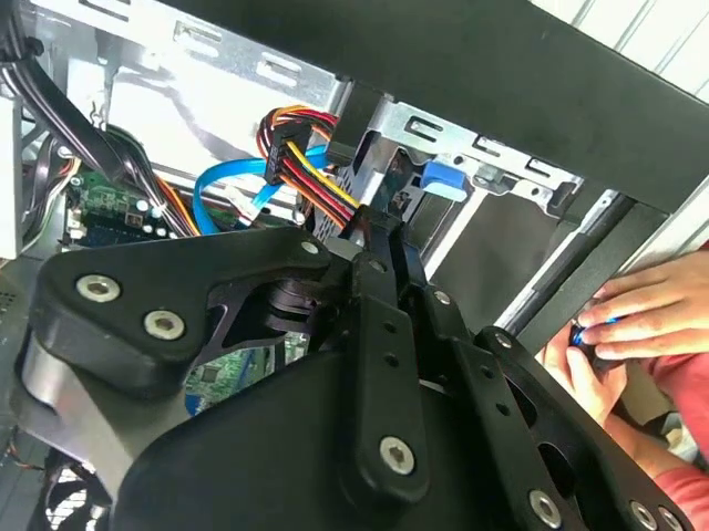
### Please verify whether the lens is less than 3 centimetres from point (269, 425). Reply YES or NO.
NO.

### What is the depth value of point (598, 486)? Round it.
Approx. 8 centimetres.

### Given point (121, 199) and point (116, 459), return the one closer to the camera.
Point (116, 459).

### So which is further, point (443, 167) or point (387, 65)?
Point (443, 167).

